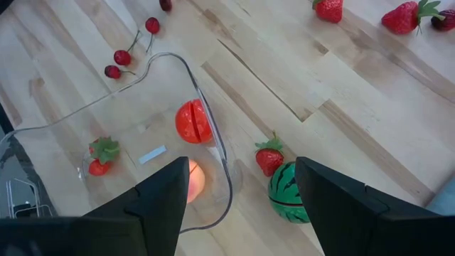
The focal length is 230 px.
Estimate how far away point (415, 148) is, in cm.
25.1
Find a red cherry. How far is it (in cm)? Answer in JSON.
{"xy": [122, 57], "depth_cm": 35.3}
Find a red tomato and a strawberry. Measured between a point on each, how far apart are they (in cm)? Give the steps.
Red tomato: at (192, 121), depth ≈ 26.3 cm
Strawberry: at (330, 13), depth ≈ 27.9 cm
Offset across the image ≈ 21.2 cm
Depth offset = 27.9 − 26.3 = 1.6 cm
Straight-line distance = √(offset across the image² + depth offset²) = √(21.2² + 1.6²) = 21.3 cm
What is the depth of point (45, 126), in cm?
39.2
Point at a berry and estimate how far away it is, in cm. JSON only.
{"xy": [444, 25], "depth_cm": 25.6}
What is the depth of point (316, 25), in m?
0.30
